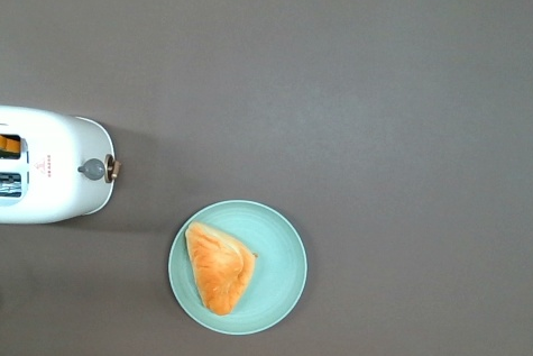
Input: how wide would u say the plate seen at (283,282) is
[cm] Number only.
Output: 20.2
Input: Please tell me whether the plate seen at (283,282) or the toaster seen at (56,171) is farther from the camera.
Output: plate
